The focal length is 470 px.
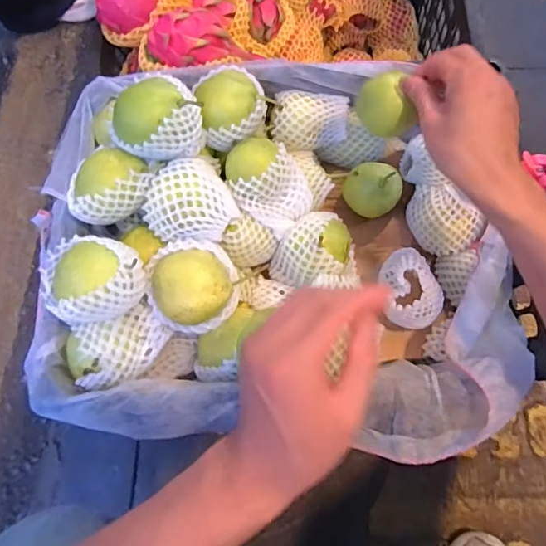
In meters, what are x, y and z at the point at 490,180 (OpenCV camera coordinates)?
(0.163, -0.071, 0.327)

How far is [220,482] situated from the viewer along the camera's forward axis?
31.0 centimetres

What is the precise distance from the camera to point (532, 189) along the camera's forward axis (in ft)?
1.08

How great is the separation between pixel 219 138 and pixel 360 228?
196mm

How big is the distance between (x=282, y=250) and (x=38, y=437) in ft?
2.05

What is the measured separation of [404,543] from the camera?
677 mm

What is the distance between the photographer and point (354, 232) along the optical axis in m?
0.55

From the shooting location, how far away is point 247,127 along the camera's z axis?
47.4 centimetres

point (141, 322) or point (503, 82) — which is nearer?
point (503, 82)

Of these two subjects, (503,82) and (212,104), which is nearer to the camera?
(503,82)

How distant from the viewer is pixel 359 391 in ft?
0.96

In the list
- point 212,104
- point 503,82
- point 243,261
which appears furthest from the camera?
point 243,261

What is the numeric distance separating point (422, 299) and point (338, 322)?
182 millimetres

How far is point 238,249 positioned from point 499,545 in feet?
1.61

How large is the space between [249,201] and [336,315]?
228 mm

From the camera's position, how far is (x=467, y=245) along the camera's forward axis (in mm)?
498

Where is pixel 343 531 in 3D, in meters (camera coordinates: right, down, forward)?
(0.100, 0.322, 0.697)

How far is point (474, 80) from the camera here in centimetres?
31.6

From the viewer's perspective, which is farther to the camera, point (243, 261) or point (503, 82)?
point (243, 261)

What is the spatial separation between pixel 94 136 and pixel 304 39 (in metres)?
0.36

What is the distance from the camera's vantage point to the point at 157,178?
45.9 centimetres

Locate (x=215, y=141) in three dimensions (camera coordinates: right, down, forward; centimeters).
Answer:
(-5.9, -14.4, 48.7)

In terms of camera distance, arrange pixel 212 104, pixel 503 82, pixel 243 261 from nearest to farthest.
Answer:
pixel 503 82 < pixel 212 104 < pixel 243 261
